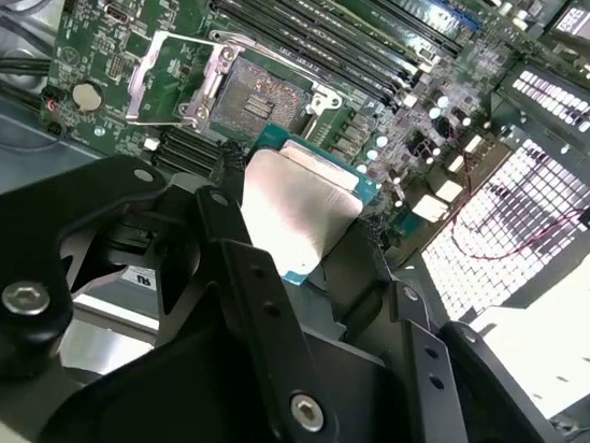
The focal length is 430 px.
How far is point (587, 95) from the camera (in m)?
0.217
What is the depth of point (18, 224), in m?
0.075
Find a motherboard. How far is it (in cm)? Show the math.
Location: (376, 68)
Endpoints: (44, 107), (489, 107)
Apparent size = 489 - 44 = 445 px
Actual size ≈ 31.7 cm
Distance = focal length * actual size / apparent size = 430 * 31.7 / 445 = 30.6 cm
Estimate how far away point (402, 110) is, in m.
0.306
